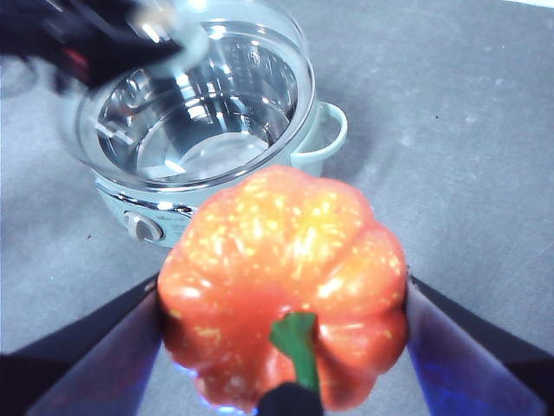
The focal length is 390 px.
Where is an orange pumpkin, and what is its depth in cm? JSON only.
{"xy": [286, 276], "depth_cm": 9.9}
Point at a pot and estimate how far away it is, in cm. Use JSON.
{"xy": [122, 204], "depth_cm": 35.8}
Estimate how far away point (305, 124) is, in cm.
35.9
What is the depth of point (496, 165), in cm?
46.5
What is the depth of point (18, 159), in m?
0.56
